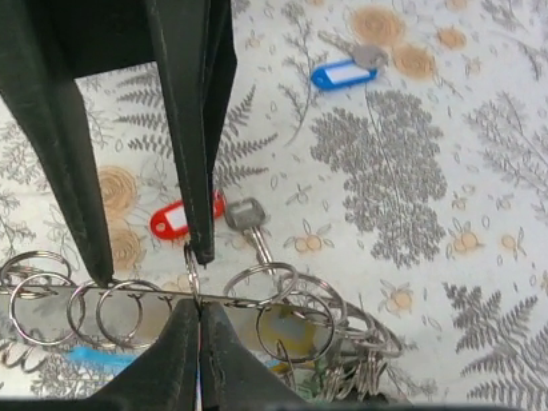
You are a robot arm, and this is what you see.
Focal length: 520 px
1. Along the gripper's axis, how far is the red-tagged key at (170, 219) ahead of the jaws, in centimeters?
13.9 cm.
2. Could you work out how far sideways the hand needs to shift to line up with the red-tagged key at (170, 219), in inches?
Just about 0.8 in to the left.
